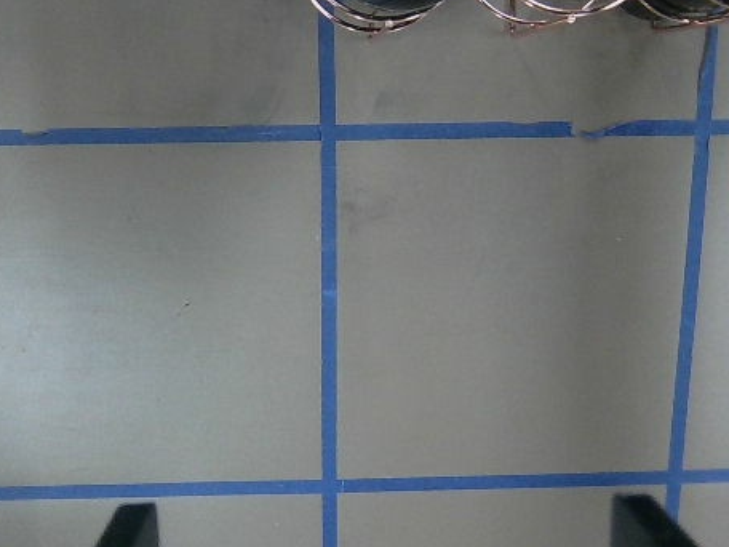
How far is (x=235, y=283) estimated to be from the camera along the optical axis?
476mm

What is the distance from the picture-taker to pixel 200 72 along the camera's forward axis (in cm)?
44.5

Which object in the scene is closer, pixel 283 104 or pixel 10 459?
pixel 283 104

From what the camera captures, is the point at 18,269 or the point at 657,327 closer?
the point at 18,269

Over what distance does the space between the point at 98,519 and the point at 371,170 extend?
302 millimetres

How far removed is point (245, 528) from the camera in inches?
20.31

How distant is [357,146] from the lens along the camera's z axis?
46.1 centimetres

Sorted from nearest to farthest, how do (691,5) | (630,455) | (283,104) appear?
(691,5) < (283,104) < (630,455)

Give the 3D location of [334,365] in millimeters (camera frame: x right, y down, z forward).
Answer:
(-20, 61, 493)

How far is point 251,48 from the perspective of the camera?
443mm

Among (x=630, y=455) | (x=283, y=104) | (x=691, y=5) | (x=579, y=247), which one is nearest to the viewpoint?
(x=691, y=5)

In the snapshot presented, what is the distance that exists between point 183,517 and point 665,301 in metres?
0.356

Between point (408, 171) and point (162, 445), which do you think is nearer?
point (408, 171)

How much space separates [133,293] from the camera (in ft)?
1.552

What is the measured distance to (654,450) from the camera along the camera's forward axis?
52.2 centimetres

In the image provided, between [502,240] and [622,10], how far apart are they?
15.9 centimetres

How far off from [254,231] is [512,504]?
259 millimetres

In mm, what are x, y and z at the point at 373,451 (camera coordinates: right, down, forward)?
(6, 121, 508)

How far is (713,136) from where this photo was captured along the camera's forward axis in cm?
47.5

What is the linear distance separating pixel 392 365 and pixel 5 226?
0.265 meters

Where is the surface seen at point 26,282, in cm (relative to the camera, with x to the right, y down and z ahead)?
(-21.8, 0.6, 46.7)

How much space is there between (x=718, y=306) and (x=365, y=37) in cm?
29.1

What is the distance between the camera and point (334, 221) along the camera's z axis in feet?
1.545
